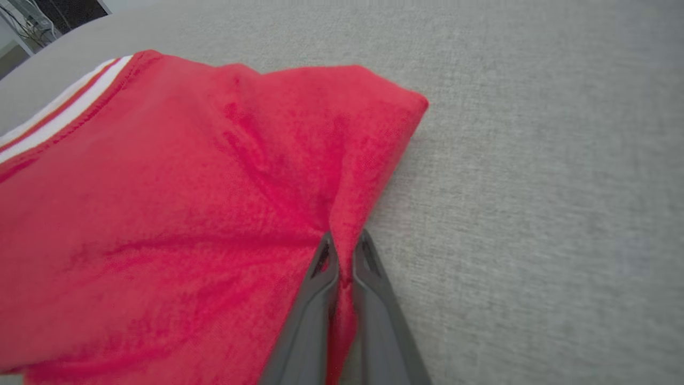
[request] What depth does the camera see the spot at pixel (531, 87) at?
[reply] 12.0cm
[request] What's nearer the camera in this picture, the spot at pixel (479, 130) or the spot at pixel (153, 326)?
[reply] The spot at pixel (153, 326)
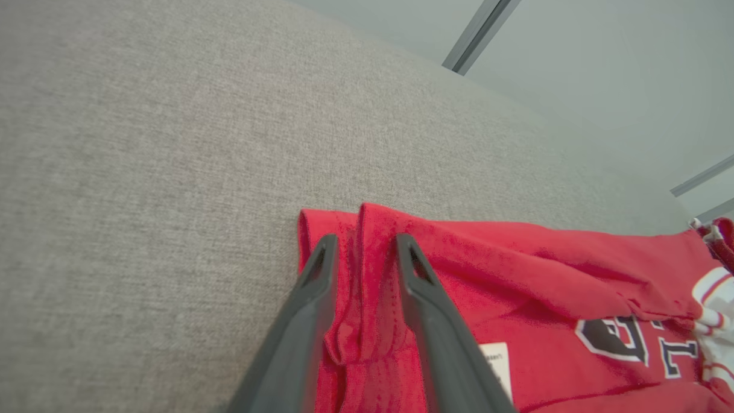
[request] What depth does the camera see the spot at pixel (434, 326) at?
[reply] 6.6cm
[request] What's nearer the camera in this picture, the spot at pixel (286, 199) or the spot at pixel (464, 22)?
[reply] The spot at pixel (286, 199)
